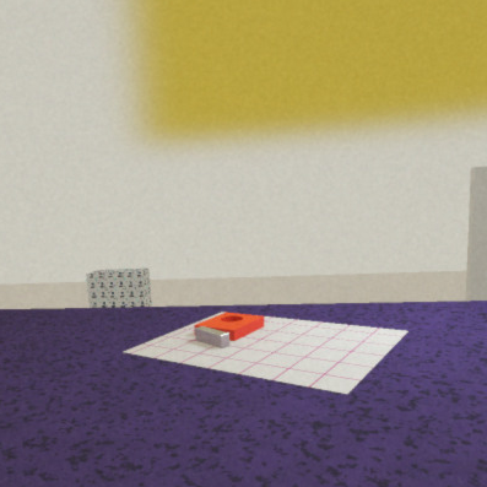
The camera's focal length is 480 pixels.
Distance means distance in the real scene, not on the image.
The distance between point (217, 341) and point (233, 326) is 7 centimeters.
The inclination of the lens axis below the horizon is 5°.
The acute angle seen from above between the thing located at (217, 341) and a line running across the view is 48°.
